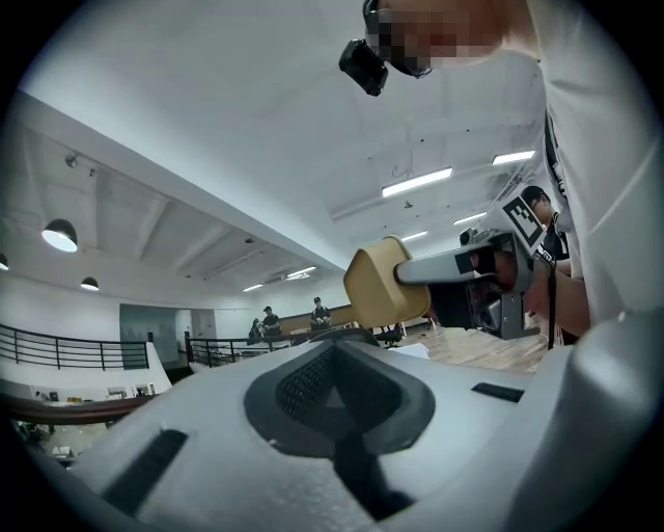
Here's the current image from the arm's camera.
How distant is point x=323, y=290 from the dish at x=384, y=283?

6.02 meters

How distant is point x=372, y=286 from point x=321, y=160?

2.87 meters

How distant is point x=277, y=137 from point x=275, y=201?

1.16 meters

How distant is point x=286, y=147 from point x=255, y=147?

0.72 meters

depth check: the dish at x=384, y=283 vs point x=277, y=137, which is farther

point x=277, y=137

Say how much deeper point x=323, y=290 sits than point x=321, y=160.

3.66 meters

